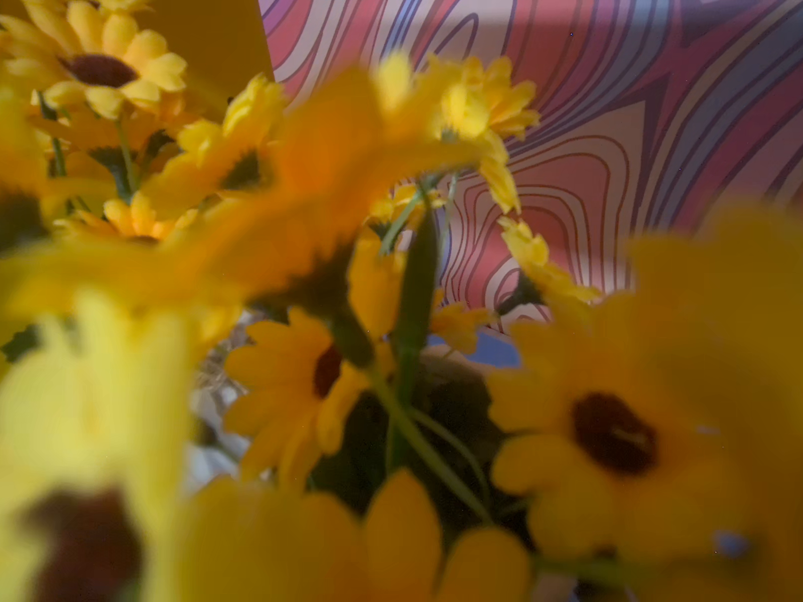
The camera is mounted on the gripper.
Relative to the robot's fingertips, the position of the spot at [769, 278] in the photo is higher.
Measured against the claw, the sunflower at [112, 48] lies left.
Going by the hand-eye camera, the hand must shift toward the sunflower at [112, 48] up.
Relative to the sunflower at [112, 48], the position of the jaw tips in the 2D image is lower.
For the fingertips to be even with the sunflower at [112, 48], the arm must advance 74 millimeters.
